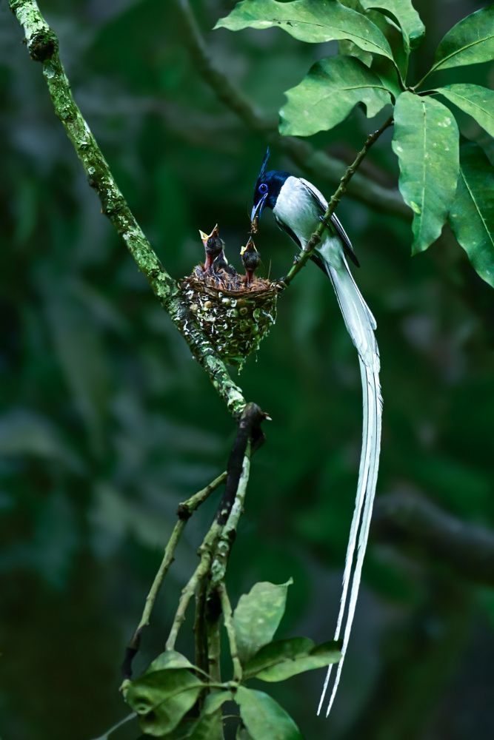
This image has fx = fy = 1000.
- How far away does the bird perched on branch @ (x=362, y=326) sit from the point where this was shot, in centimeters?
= 72.5
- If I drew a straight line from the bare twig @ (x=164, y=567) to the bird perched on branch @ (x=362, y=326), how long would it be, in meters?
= 0.258
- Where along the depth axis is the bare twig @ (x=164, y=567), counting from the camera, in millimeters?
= 550
